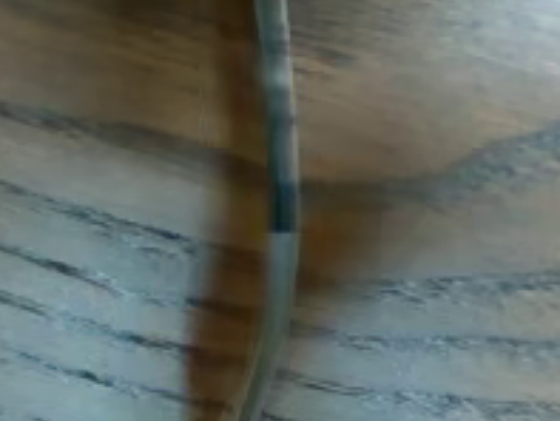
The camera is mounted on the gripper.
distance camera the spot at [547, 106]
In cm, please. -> 8.3
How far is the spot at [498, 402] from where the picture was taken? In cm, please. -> 9.9
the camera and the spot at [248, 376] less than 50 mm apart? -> Nope
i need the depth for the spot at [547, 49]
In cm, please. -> 8.1
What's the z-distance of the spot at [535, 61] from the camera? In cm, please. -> 8.1
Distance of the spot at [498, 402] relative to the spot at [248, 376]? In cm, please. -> 2.6
